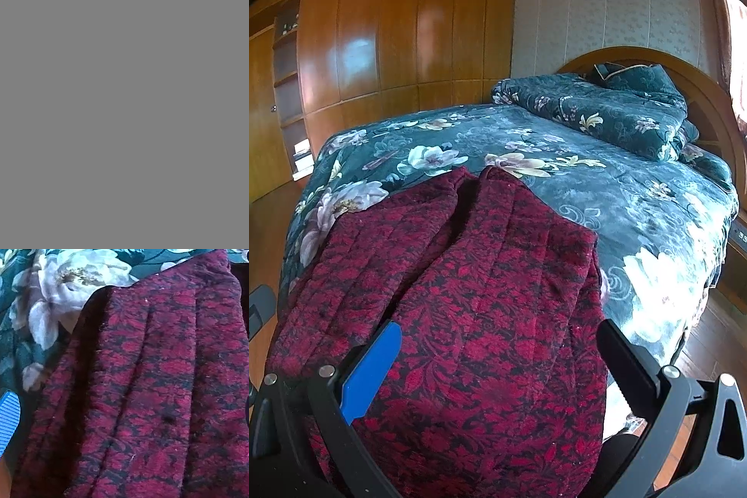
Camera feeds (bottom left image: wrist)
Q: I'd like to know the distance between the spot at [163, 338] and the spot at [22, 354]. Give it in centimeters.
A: around 16.3 cm
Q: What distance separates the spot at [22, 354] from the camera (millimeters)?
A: around 309 mm
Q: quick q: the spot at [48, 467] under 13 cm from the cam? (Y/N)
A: N
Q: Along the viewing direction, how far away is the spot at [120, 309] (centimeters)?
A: around 29.0 cm
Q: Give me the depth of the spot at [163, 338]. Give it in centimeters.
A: around 26.2 cm
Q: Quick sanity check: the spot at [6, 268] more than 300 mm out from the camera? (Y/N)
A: Y
